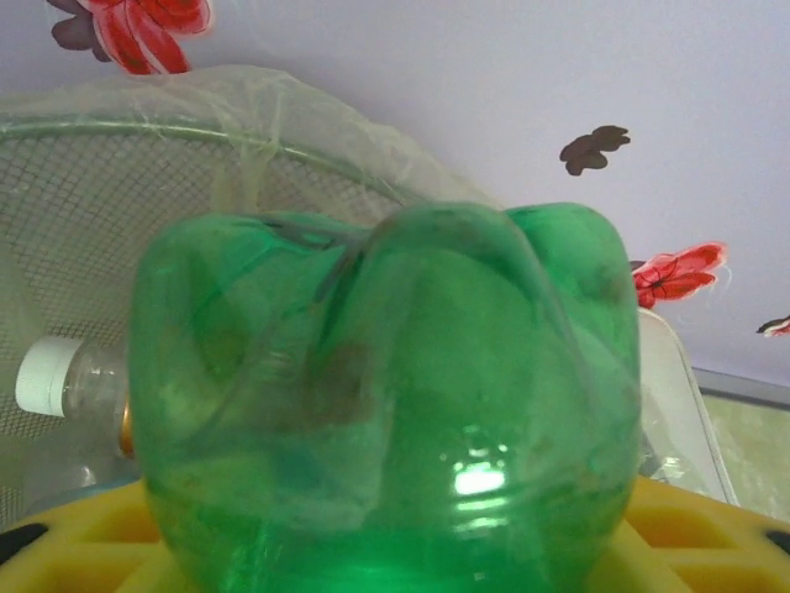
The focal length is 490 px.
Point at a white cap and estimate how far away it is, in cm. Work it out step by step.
Location: (42, 376)
Opposite edges: (36, 412), (55, 338)
Size in the image = √((55 - 36)² + (412 - 338)²) = 76 px
Actual size ≈ 2.9 cm
Distance from the camera = focal length × actual size / size in the image = 490 × 2.9 / 76 = 18.7 cm
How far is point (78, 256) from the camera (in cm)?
16.4
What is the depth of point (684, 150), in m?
0.290
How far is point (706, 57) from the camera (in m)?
0.240
